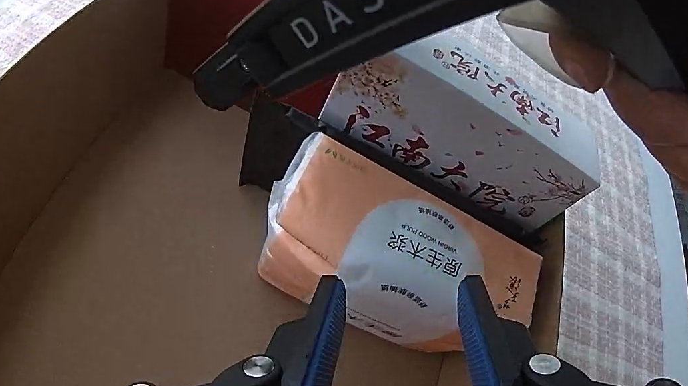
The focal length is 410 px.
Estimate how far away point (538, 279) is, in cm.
19.3
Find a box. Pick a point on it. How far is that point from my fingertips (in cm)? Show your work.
Where the fingertips would meet: pixel (401, 286), depth ≈ 13.1 cm
Box: pixel (433, 105), depth ≈ 17.2 cm
Ahead = object depth - fingertip depth = 17.2 - 13.1 = 4.1 cm
Right of the fingertips ≈ 1.4 cm
Down from the fingertips ≈ -6.7 cm
Distance = sqrt(ahead^2 + right^2 + down^2) = sqrt(4.1^2 + 1.4^2 + (-6.7)^2) = 8.0 cm
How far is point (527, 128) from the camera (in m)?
0.173
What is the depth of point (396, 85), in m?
0.168
